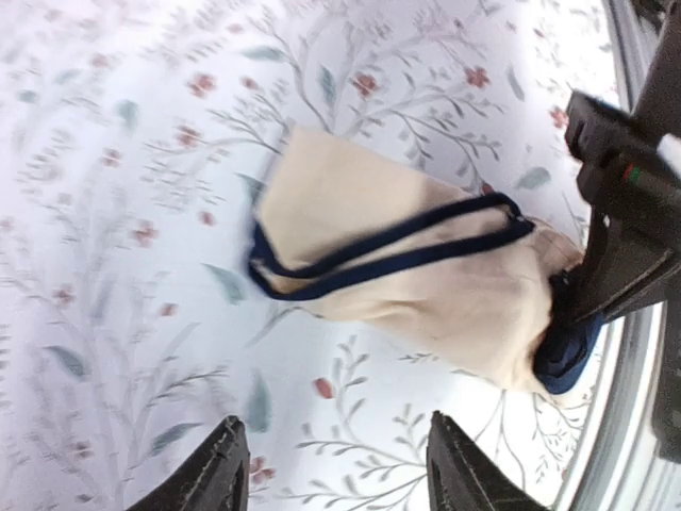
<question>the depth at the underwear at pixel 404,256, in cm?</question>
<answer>17.0</answer>
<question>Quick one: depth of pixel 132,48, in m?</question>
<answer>0.195</answer>
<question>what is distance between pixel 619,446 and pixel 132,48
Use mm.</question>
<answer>418</answer>
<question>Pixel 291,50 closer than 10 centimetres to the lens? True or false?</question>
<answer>False.</answer>
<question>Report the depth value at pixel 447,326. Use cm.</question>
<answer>16.5</answer>
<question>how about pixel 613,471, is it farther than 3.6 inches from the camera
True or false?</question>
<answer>True.</answer>
